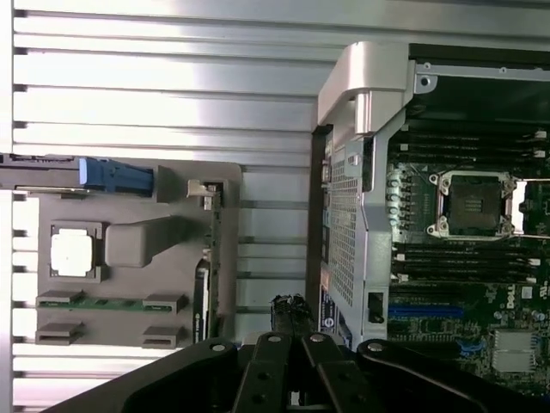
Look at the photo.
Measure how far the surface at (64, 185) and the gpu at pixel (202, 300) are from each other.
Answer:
5.7 in.
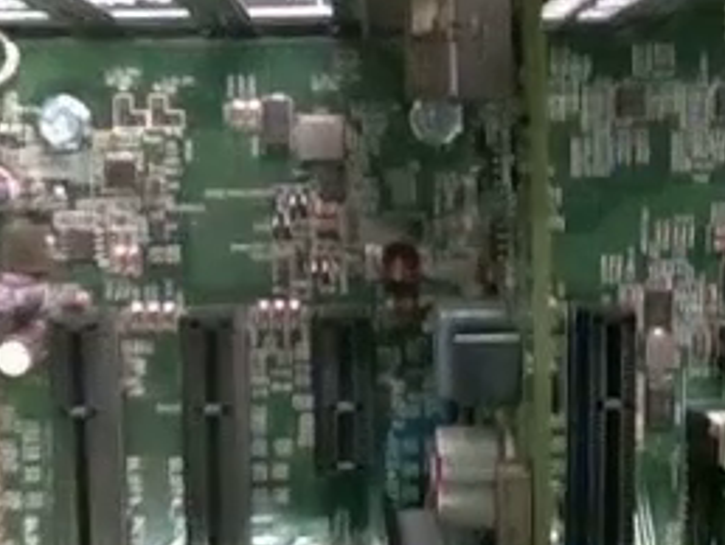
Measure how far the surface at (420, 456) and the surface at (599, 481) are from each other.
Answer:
1.1 in.
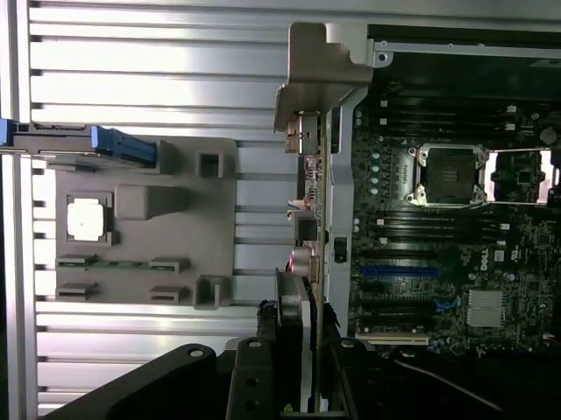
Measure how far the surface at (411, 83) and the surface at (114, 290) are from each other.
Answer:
16.5 in.
